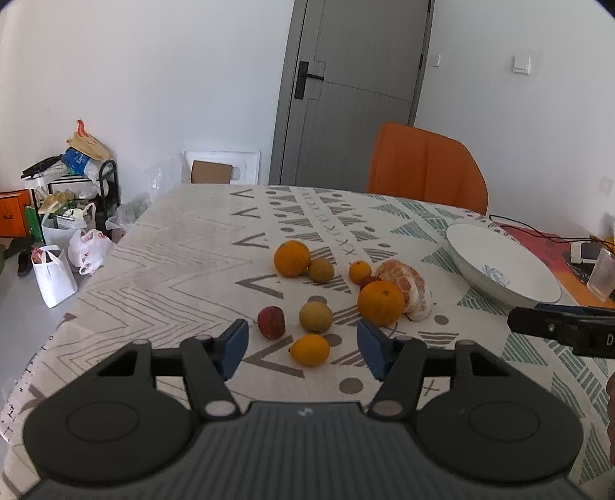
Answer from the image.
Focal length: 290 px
Say how far the small orange at <309, 349> is from the grey door at <346, 92>. No need to be exact.
=> 1.7 m
what depth is pixel <245, 69> at
No need to be exact.
=> 1.3 m
Guess how far the grey door at <346, 92> is from the lens. No need to be exact.
=> 1.5 m
How much distance separates the camera from the small orange at <309, 349>? No need to be exact.
=> 0.2 m
What is the direct line distance between the peeled citrus at <407, 284> and pixel <169, 82>? No need to be exact.
=> 1.7 m
What depth would a depth sensor at the camera report for the patterned tablecloth at <184, 262>? No need to be exact.
=> 0.3 m
